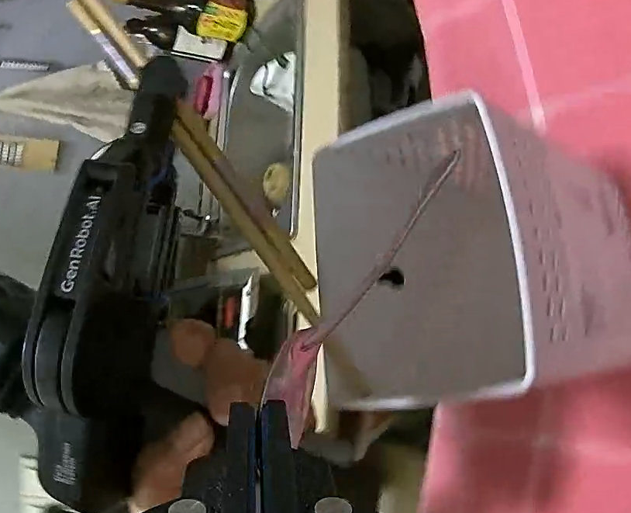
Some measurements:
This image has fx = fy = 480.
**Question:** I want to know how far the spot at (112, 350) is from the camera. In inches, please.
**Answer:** Judging by eye, the spot at (112, 350) is 5.6 in from the camera.

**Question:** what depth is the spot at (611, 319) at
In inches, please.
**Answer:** The distance between the camera and the spot at (611, 319) comes out to 7.2 in.

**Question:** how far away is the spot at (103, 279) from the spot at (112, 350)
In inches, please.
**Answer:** A string stretched from the spot at (112, 350) to the spot at (103, 279) would measure 1.0 in.

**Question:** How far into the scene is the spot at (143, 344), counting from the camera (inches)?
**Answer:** In this image, the depth of the spot at (143, 344) is roughly 6.3 in.

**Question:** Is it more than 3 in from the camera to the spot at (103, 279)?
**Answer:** yes

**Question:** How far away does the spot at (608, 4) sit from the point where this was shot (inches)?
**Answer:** The spot at (608, 4) has a depth from the camera of 8.9 in.

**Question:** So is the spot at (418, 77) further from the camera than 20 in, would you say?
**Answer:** yes

